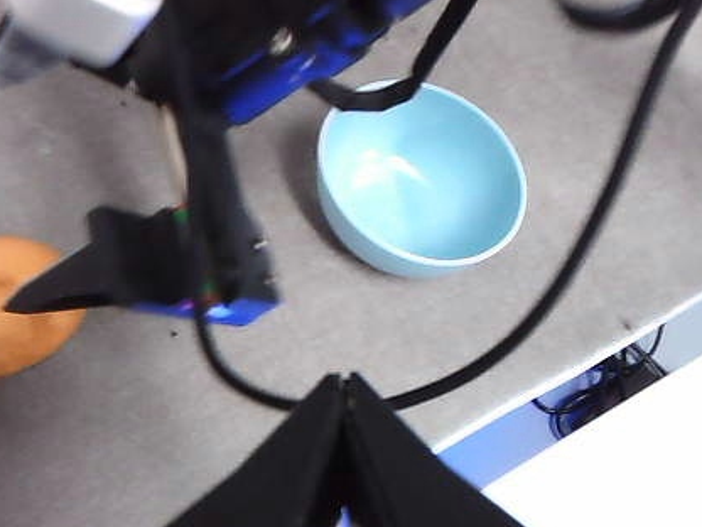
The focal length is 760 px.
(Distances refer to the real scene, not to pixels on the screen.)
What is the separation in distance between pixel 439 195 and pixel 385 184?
34mm

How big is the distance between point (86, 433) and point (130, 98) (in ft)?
0.653

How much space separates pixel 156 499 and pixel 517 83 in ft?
1.215

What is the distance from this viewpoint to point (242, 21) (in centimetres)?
22.1

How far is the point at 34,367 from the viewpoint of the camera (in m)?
0.367

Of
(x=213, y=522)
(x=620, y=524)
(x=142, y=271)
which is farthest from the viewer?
(x=620, y=524)

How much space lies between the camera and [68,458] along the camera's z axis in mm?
353

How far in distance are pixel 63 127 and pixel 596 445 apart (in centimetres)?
34.7

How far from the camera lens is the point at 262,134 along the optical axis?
468mm

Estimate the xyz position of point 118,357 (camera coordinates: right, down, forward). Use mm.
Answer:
(-115, 46, 380)

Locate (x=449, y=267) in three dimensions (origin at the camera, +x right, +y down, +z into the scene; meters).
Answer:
(0.051, 0.002, 0.393)

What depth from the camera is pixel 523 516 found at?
401mm

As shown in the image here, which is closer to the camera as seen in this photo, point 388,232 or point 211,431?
point 211,431

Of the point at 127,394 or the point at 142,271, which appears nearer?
the point at 142,271

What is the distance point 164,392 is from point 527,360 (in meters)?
0.205

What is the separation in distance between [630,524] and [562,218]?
190mm

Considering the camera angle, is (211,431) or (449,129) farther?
(449,129)

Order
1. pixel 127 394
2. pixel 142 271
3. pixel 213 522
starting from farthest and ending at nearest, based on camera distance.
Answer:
1. pixel 127 394
2. pixel 142 271
3. pixel 213 522

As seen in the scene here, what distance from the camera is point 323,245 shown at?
0.444 meters

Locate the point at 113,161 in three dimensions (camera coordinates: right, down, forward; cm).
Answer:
(-13.4, -5.8, 43.0)

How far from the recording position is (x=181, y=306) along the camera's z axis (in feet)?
0.859

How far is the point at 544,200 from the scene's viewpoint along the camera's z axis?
0.506 metres

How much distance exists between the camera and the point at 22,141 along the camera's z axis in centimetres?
41.9
